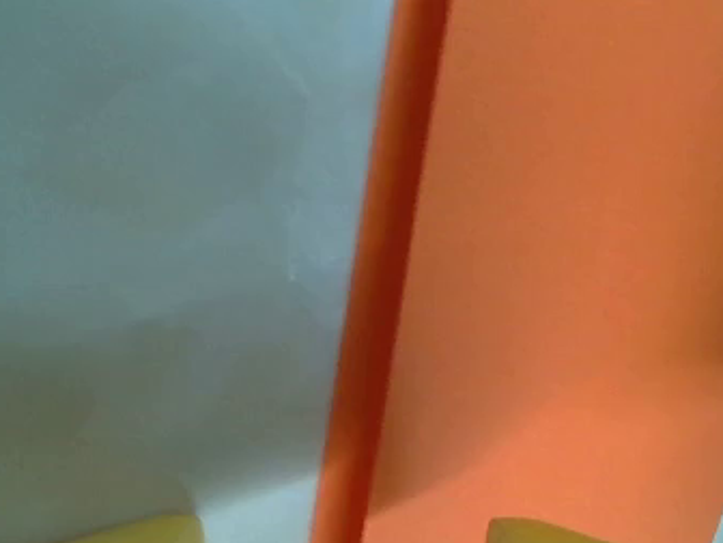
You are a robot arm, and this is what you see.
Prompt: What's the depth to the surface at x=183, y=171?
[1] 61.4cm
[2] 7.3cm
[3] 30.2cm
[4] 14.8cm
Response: [2]

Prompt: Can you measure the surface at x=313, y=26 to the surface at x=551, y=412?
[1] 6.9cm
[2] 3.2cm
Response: [1]

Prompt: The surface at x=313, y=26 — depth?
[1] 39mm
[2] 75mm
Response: [2]

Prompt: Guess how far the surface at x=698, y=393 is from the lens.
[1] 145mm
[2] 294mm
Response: [1]

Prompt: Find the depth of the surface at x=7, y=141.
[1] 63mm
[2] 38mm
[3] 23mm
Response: [1]

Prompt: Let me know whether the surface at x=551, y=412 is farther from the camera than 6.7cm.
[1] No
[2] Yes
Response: [2]

